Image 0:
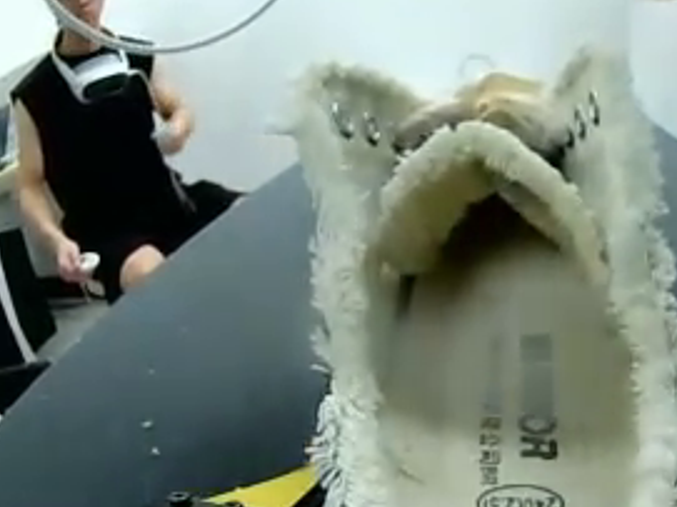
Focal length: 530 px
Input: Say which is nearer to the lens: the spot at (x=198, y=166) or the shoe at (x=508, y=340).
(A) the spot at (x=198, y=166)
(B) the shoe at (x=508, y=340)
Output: B
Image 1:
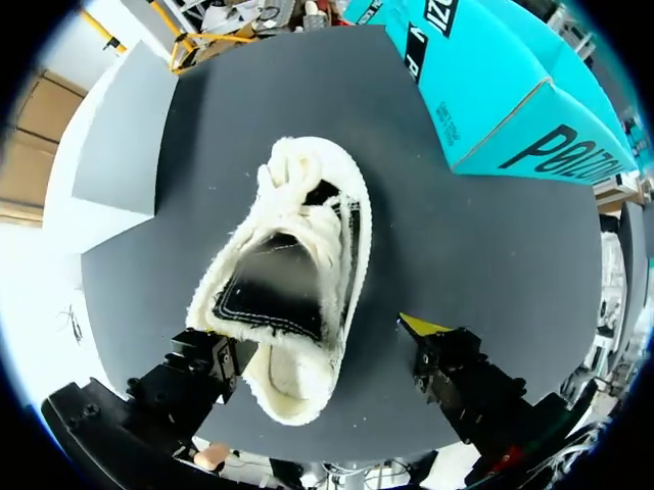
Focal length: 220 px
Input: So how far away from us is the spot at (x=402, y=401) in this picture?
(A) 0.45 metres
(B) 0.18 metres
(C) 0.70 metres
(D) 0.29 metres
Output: B
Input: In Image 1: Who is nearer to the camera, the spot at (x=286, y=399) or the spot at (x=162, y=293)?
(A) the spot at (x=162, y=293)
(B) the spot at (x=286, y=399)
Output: B
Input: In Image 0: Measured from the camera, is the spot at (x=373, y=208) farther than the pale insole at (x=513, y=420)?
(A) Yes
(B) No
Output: A
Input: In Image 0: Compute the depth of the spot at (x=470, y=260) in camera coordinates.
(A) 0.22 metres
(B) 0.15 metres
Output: B
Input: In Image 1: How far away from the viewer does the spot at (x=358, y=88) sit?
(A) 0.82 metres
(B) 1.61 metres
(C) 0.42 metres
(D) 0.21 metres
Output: D
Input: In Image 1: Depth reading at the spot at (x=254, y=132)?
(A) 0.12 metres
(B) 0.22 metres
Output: B
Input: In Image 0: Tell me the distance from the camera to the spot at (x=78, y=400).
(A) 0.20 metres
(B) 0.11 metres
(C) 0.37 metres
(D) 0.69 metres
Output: A
